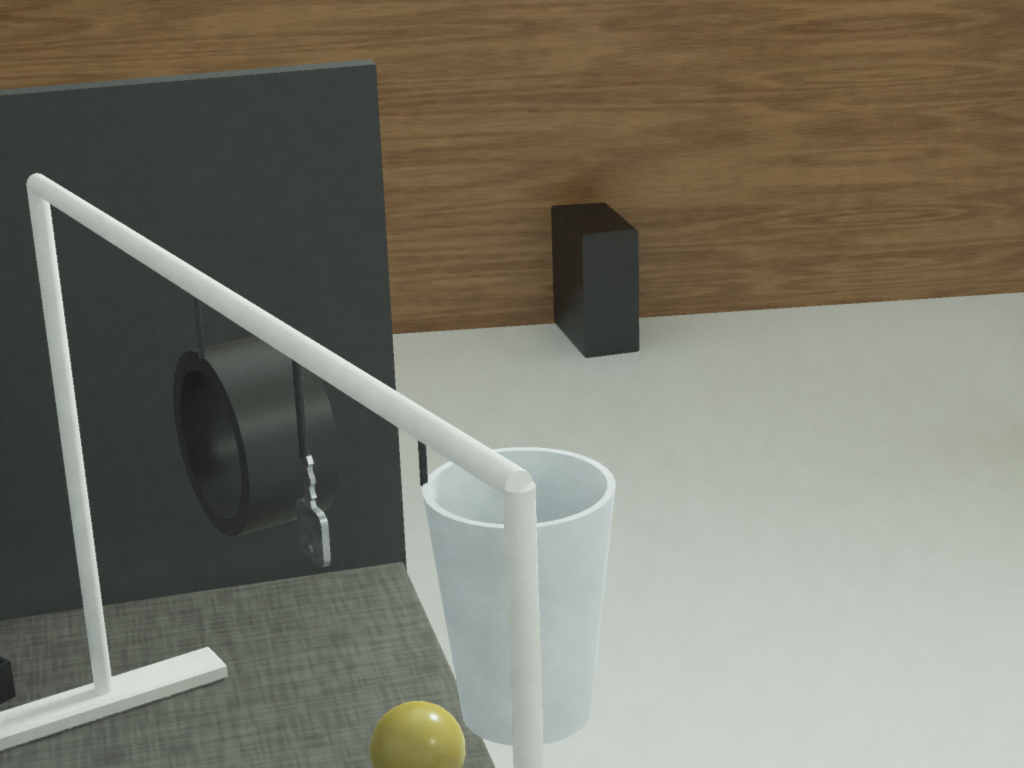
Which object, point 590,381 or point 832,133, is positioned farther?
point 832,133

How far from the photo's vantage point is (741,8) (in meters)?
3.66

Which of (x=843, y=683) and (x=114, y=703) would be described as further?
(x=843, y=683)

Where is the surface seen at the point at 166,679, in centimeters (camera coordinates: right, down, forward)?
(-22.7, 19.4, 118.5)

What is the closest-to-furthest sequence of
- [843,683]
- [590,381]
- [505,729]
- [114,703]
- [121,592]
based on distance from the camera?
[505,729], [114,703], [121,592], [843,683], [590,381]

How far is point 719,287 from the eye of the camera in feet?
12.71

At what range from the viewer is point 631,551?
284.8 centimetres

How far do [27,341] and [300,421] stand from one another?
1.799 feet

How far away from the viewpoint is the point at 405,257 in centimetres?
377.7

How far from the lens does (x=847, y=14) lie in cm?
368.9

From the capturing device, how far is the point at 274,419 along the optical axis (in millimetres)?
864

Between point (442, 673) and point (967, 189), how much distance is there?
2904 mm

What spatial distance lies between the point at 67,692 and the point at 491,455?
24.54 inches

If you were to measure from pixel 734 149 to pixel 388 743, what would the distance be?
286.1 centimetres

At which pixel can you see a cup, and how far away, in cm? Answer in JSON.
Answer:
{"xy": [559, 585], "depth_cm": 67.4}

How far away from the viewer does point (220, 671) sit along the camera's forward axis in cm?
120.1

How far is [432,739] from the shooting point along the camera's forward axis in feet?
3.42

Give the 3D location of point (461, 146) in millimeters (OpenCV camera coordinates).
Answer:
(-104, -488, 3704)
